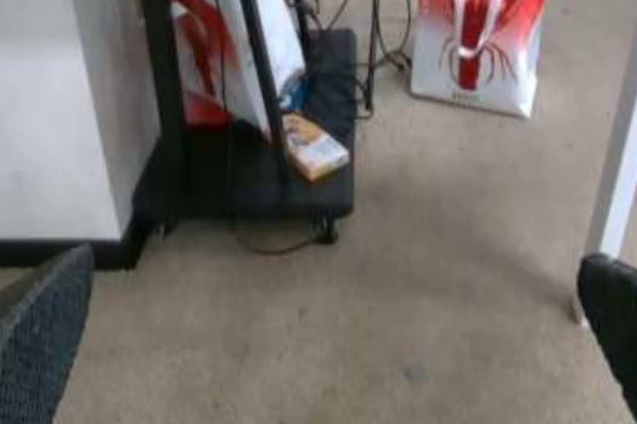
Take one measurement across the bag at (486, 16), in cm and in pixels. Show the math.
Real size ≈ 26.9 cm
Opposite edges: (419, 5), (540, 25)
Apparent size = √((540 − 419)² + (25 − 5)²) = 123 px
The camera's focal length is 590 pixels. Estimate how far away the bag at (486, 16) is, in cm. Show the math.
Depth = focal length × real size ÷ apparent size = 590 × 26.9 ÷ 123 = 129.0 cm
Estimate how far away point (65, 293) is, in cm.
10.2
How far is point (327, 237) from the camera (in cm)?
112.9
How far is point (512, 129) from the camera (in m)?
1.37
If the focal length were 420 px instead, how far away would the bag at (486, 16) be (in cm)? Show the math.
Depth = focal length × real size ÷ apparent size = 420 × 26.9 ÷ 123 = 91.9 cm
